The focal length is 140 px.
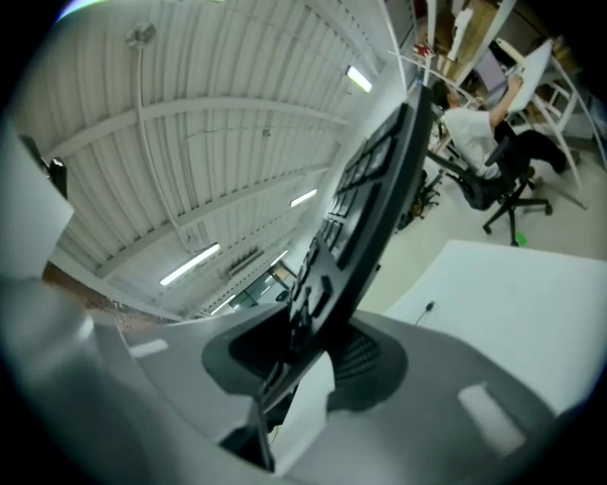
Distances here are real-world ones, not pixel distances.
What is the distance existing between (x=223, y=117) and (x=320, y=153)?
287.8cm

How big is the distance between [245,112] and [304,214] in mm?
4424

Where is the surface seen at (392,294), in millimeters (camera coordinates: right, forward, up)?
(1158, 1680, -763)

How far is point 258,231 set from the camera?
13.104 feet

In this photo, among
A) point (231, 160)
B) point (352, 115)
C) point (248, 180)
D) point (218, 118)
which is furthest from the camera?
point (352, 115)

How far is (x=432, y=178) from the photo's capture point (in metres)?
2.505

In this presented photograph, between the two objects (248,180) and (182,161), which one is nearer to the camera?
(182,161)

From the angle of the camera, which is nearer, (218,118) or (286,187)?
(218,118)

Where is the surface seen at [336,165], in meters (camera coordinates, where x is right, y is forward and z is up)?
(0.915, 4.007, 2.180)

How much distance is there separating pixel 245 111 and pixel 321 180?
3495 millimetres

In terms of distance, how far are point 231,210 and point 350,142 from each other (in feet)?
11.203

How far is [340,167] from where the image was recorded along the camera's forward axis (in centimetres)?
394.2

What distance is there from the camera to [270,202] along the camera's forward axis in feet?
11.433

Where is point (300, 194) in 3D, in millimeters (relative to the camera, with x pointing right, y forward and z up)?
(-182, 4493, 1379)

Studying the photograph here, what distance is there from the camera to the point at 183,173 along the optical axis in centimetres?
134.3

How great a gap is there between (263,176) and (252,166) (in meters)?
0.407

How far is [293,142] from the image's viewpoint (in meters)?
2.523

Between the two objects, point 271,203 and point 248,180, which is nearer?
point 248,180

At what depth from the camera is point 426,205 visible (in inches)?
87.61

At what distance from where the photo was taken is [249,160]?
206.9 cm

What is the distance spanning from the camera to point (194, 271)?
2771 millimetres

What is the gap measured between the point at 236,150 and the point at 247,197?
2.756ft

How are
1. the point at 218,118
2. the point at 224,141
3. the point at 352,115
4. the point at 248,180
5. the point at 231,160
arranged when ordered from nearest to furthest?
the point at 218,118 < the point at 224,141 < the point at 231,160 < the point at 248,180 < the point at 352,115
